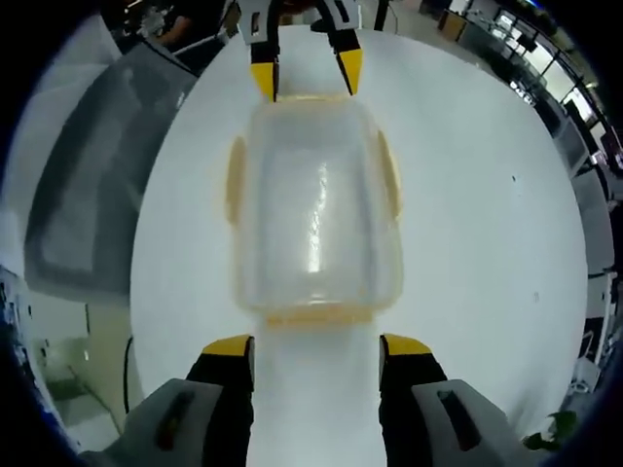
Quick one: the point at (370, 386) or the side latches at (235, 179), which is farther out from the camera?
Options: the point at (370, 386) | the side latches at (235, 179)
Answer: the side latches at (235, 179)
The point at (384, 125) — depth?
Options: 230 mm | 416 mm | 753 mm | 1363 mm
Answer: 230 mm
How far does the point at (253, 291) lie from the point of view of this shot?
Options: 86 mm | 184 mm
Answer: 184 mm
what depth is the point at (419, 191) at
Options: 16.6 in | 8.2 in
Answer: 8.2 in
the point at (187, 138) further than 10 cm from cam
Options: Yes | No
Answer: Yes
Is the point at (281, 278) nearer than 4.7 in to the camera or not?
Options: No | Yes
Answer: No
